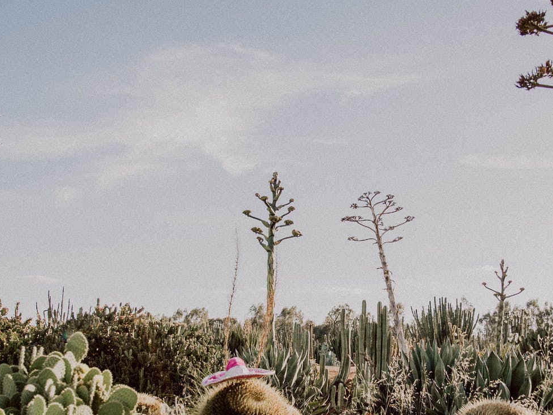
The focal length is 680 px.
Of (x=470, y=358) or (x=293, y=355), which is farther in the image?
(x=293, y=355)

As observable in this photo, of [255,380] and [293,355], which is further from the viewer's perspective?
[293,355]

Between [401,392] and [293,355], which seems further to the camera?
[293,355]

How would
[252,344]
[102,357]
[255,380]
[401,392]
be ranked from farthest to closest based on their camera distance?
[252,344] → [102,357] → [401,392] → [255,380]

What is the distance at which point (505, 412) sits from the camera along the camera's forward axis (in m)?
4.20

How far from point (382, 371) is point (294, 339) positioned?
2.29m

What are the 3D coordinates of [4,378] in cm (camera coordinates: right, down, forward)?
(-106, 68, 284)

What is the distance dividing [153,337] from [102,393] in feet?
18.8

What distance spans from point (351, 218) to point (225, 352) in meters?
7.14

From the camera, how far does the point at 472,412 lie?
4258 mm

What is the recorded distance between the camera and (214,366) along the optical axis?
8.76 meters

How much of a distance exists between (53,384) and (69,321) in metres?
6.90

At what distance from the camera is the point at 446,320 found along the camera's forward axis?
43.1 feet

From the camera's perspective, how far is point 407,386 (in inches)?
295

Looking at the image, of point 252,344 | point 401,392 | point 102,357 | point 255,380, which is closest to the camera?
point 255,380

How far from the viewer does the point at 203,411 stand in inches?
164

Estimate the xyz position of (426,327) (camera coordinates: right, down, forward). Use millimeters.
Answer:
(3009, 2412, 13189)

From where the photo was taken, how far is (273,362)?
27.1 feet

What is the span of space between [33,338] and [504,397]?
548cm

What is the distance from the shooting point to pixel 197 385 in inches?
332

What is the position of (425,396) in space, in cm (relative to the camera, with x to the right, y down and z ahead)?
(174, 223, 769)

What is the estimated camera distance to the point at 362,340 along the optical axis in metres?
11.4

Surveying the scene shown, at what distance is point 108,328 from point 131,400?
5.96 m
